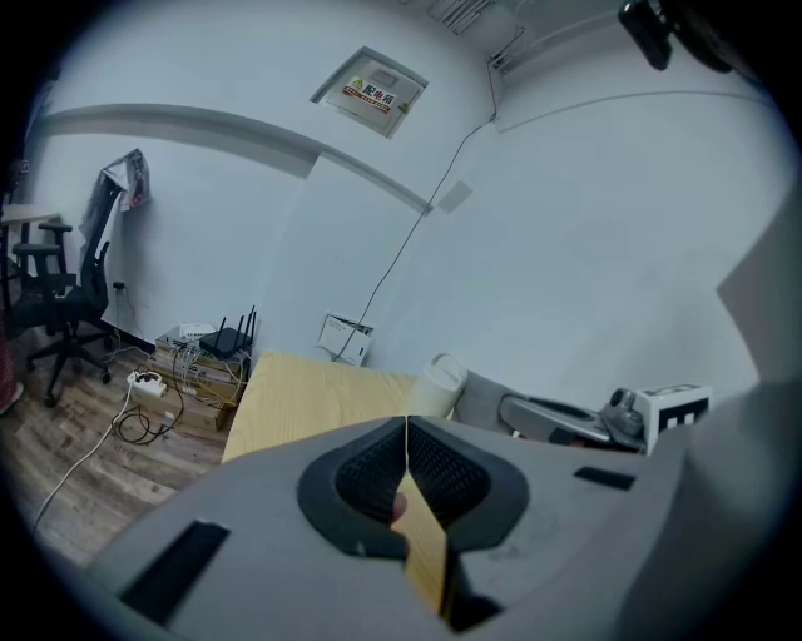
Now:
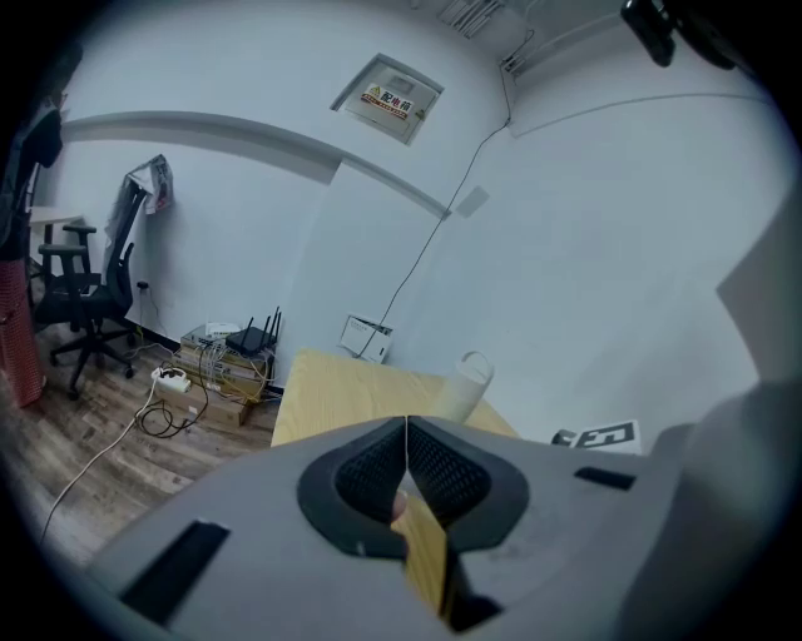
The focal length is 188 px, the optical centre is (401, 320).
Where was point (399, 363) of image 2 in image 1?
[379, 364]
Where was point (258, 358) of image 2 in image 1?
[233, 360]
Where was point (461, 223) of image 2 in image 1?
[443, 218]
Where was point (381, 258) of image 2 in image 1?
[360, 254]
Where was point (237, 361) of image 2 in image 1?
[212, 363]
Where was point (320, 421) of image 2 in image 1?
[278, 429]
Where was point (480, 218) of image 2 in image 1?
[462, 214]
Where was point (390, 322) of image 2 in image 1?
[369, 320]
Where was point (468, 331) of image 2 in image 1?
[448, 329]
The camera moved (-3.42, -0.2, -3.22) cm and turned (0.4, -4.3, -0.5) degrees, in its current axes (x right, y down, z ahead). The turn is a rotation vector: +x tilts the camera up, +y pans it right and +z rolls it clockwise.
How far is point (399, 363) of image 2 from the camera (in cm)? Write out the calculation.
Same point in image 1: (379, 364)
Lens distortion: small
Without the rotation = (379, 364) rotated by (-0.4, 4.3, 0.5) degrees = (393, 365)
Shift in x = 393 - 399 = -6 px, too small to triangulate
Depth by eye ≈ 119.9 cm
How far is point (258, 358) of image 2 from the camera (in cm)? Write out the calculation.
Same point in image 1: (233, 360)
Lens distortion: too large to triangulate
Depth by eye ≈ 81.7 cm
